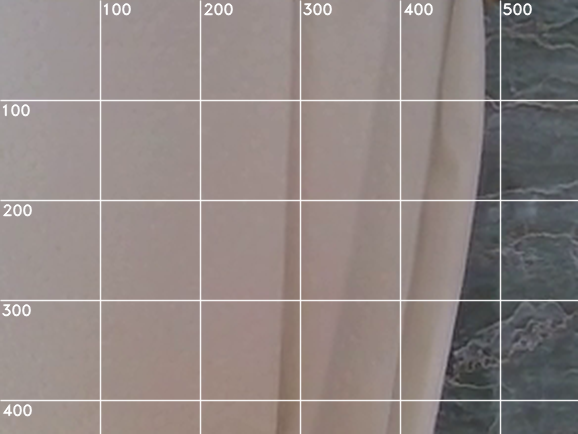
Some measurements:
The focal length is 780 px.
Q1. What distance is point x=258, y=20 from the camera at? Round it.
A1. It's roughly 13 centimetres from the lens.

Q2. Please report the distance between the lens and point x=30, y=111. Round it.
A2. I'd estimate 14 centimetres.

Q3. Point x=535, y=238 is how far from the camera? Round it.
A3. Maybe 14 centimetres.

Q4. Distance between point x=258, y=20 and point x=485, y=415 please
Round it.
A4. About 8 centimetres.

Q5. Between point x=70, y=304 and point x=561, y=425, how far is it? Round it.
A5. The distance is about 9 centimetres.

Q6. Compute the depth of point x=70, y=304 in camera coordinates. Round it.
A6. Its depth is about 14 centimetres.

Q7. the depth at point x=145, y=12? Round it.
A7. 14 centimetres from the camera.

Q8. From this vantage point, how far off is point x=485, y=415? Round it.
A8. 15 centimetres or so.

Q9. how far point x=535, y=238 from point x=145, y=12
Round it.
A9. About 8 centimetres apart.

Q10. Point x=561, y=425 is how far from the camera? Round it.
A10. I'd estimate 14 centimetres.

